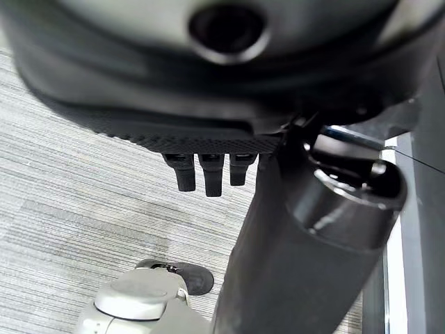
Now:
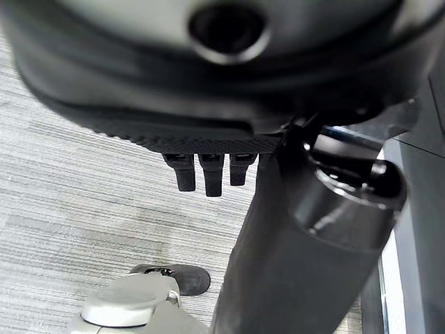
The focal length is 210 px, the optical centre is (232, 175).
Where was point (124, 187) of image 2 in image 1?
[137, 182]
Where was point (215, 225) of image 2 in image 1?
[222, 227]
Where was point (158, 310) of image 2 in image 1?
[169, 307]
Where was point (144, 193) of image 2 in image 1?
[157, 190]
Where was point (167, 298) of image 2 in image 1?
[177, 295]
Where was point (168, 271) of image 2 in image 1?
[174, 268]
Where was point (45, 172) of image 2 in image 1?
[63, 161]
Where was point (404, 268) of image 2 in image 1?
[409, 288]
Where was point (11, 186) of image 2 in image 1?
[29, 171]
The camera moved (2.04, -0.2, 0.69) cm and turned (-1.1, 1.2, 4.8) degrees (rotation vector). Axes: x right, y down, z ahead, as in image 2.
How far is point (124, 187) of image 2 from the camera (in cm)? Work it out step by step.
Same point in image 1: (137, 182)
Lens distortion: small
Without the rotation = (137, 182) rotated by (1.1, -1.2, -4.8) degrees = (132, 186)
Parallax in x = 132 − 124 = 8 px, too small to triangulate
Depth by eye ≈ 57.8 cm
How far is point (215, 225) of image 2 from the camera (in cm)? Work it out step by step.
Same point in image 1: (222, 227)
Lens distortion: small
Without the rotation = (222, 227) rotated by (1.1, -1.2, -4.8) degrees = (222, 224)
Parallax in x = 222 − 215 = 7 px, too small to triangulate
Depth by eye ≈ 62.2 cm
